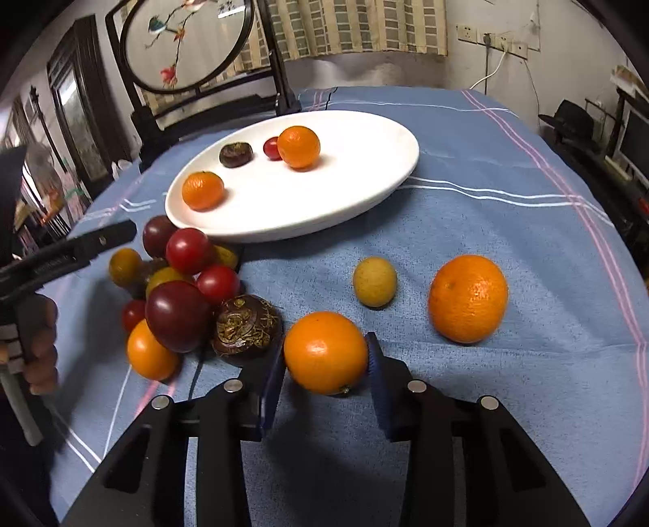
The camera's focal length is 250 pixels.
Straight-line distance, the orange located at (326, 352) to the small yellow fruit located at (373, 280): 5 cm.
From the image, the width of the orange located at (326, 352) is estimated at 4 cm.
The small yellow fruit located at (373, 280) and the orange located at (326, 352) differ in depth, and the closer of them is the orange.
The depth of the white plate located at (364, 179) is 21 cm.
